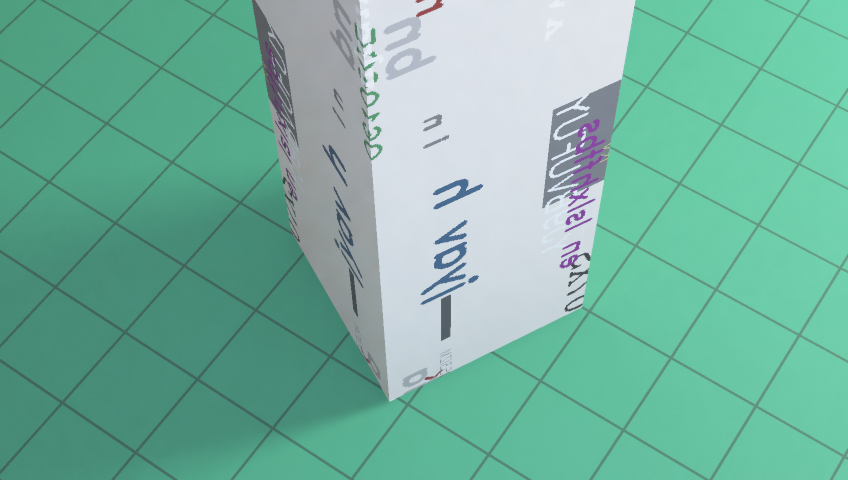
At what distance from the camera does pixel x=619, y=165 appear (millimeters)? Leave out the unit. 468
How far is pixel x=622, y=157 from where the picture was taken (millimeters)? Leave out the unit. 469
Calculate the distance from pixel x=291, y=226 to pixel x=619, y=165. I need it in millimeters. Leave out the unit. 110
Where along the depth axis is pixel x=570, y=23, counting from the camera (millimeters)? Leave out the unit. 312
Looking at this photo, what's the depth of pixel x=291, y=226 (millimeters)? Leave out the unit. 450
How far is pixel x=622, y=157 from pixel x=357, y=302 (millimeters)? Leave out the unit. 117
